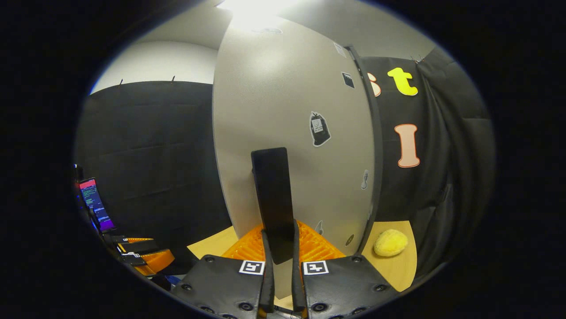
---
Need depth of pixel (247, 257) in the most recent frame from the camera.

7.5 cm

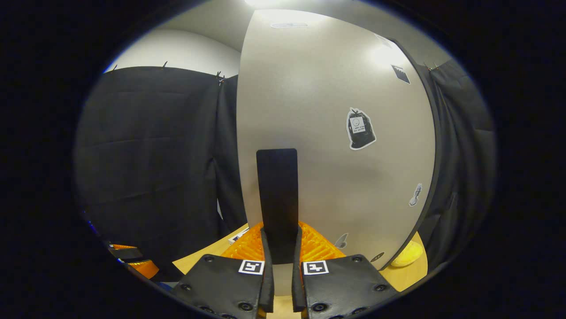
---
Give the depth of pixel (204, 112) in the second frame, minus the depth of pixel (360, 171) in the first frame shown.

73.6 cm

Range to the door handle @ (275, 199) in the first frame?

10.8 cm

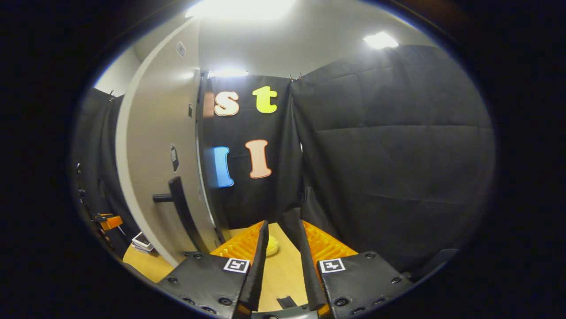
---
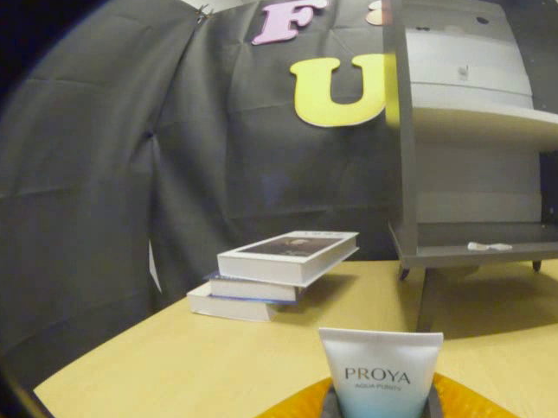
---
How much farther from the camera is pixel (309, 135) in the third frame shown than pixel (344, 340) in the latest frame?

84.9 cm

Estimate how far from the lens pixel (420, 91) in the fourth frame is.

54.3 cm

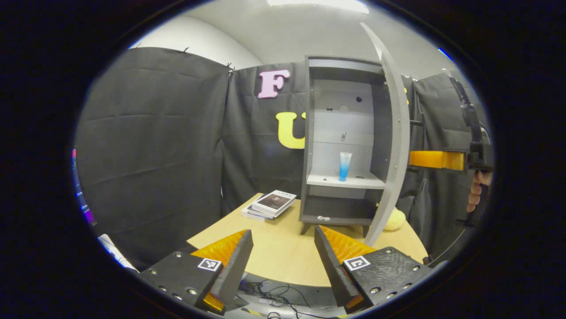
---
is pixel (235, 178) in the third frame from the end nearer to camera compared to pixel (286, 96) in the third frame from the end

yes

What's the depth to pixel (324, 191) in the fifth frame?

86.2 cm

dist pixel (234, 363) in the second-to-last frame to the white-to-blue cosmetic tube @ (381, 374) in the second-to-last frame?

30.3 cm

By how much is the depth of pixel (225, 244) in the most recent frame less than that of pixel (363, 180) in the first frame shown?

14.4 cm

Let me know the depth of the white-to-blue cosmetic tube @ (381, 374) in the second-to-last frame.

9.0 cm

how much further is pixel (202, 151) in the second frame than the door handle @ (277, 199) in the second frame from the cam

89.1 cm

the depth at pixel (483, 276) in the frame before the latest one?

46.6 cm

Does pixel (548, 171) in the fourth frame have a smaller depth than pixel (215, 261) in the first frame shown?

no

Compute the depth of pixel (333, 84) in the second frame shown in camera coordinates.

12.6 cm

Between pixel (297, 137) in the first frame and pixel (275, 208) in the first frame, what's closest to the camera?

pixel (275, 208) in the first frame

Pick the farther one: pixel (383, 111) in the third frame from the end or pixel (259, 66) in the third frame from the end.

pixel (259, 66) in the third frame from the end

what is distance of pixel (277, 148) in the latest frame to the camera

113.2 cm

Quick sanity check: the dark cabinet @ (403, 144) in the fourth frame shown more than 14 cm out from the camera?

yes

